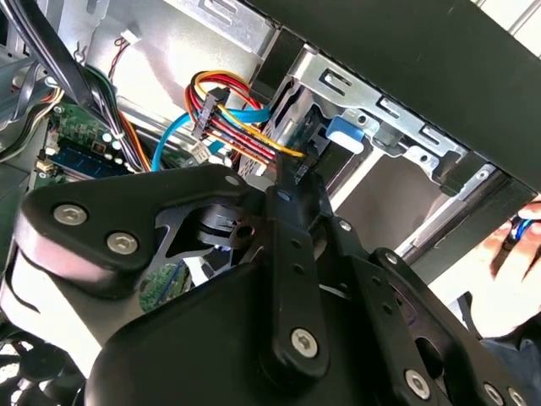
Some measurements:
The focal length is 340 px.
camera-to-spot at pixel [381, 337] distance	7.6 cm
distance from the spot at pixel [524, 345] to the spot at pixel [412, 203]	51.9 cm
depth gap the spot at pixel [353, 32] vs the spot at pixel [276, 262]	2.3 cm
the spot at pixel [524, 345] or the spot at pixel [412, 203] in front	the spot at pixel [412, 203]
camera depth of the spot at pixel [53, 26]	20.2 cm
